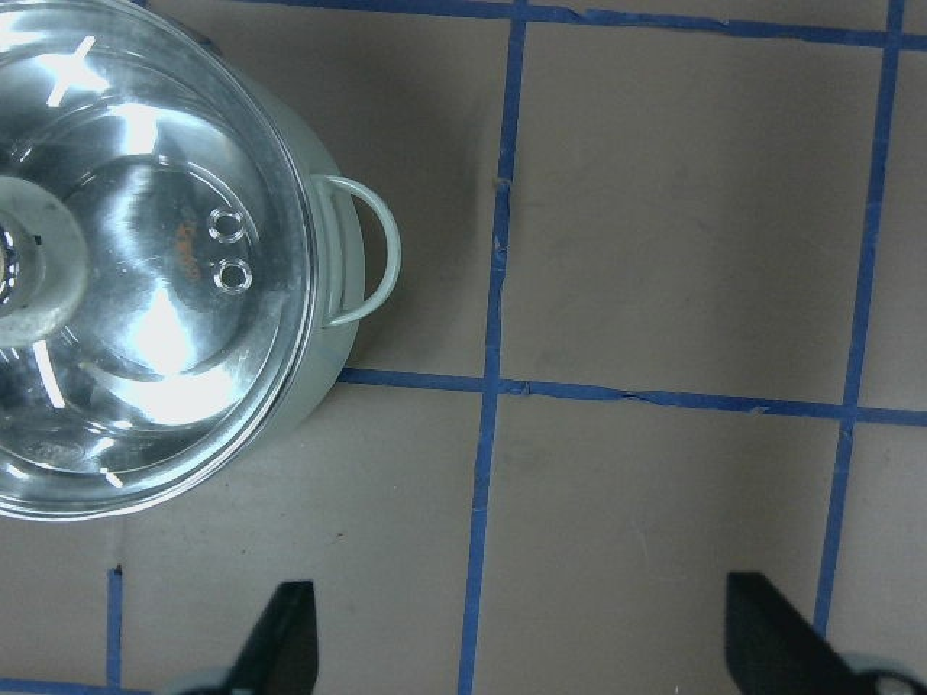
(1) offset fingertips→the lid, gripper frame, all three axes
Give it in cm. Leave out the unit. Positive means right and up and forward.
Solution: -18.2, 9.3, 21.7
